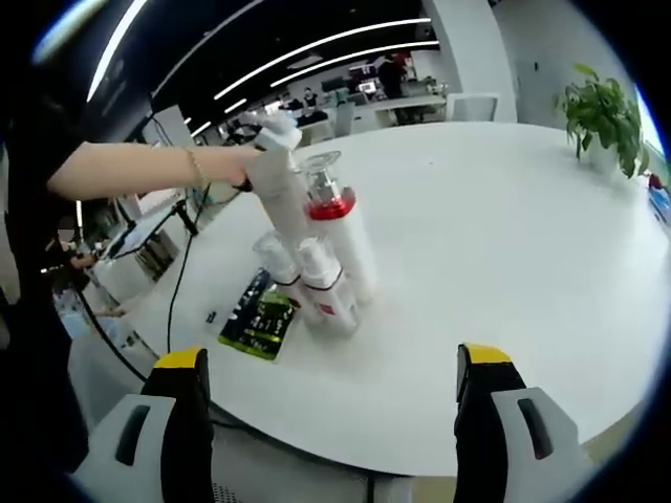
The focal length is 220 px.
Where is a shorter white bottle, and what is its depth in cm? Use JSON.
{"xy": [325, 280], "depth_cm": 17.8}
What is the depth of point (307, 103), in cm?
450.0
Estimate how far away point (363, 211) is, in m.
0.416
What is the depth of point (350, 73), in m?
3.766
